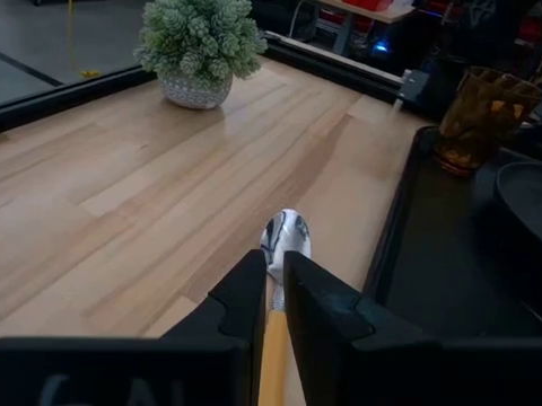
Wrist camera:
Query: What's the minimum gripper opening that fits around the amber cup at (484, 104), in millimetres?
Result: Approximately 75 mm.
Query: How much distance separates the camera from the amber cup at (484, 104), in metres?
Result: Approximately 0.419 m.
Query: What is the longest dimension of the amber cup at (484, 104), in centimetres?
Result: I'd say 13.3 cm.
